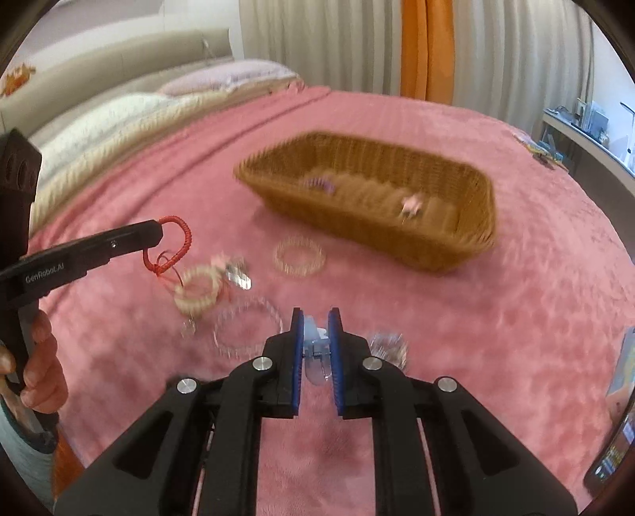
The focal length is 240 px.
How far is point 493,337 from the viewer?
160mm

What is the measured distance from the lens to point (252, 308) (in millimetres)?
202

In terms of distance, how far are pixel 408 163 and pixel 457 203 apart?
86mm

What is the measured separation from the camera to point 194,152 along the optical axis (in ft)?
1.60

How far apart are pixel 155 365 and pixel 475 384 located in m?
0.26

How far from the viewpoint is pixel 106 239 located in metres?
0.11

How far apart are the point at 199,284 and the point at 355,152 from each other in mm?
280

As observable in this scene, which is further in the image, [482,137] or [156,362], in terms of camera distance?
[482,137]

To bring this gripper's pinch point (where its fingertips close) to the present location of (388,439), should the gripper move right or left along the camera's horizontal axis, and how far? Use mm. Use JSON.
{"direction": "right", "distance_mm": 17}

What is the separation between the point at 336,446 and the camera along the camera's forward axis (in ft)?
0.40

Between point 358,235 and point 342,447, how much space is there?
0.18m

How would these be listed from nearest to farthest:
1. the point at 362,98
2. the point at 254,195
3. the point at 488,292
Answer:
the point at 488,292 < the point at 254,195 < the point at 362,98

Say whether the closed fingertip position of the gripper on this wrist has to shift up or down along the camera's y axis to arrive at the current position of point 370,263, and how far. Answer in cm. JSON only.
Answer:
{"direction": "up", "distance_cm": 3.1}

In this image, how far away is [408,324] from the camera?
0.595ft

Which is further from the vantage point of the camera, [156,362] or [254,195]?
[254,195]

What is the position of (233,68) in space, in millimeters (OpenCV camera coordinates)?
(-366, -839, 795)

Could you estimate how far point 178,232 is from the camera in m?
0.29

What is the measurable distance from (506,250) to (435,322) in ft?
0.50

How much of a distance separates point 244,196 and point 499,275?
34.4 centimetres

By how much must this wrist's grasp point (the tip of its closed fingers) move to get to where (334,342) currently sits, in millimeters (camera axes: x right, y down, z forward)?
(6, -3, -36)

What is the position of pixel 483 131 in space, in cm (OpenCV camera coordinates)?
(60.0, -45.3, 63.9)

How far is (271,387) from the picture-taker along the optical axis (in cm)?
7.1

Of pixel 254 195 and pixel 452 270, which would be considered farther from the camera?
pixel 254 195

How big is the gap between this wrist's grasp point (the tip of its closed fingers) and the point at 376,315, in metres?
0.08

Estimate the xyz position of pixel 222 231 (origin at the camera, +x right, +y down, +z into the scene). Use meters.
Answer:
(-0.115, -0.033, 0.283)

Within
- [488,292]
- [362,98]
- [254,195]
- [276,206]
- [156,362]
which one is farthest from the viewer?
[362,98]

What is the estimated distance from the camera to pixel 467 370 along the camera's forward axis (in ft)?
0.48
